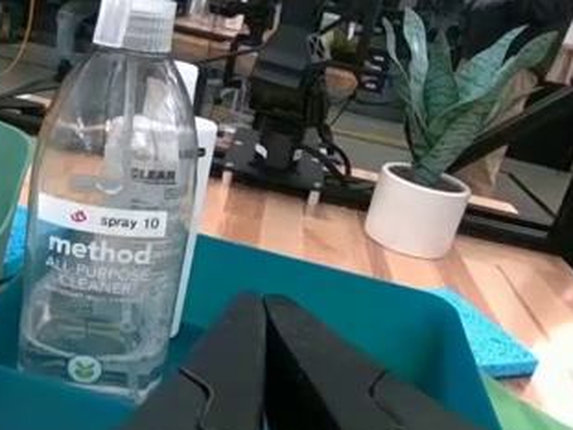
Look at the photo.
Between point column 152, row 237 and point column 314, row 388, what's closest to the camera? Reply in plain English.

That would be point column 314, row 388.

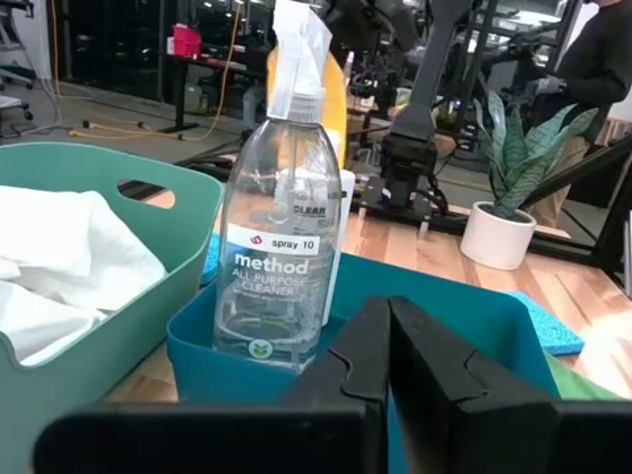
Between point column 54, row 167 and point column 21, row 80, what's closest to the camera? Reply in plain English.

That would be point column 54, row 167.

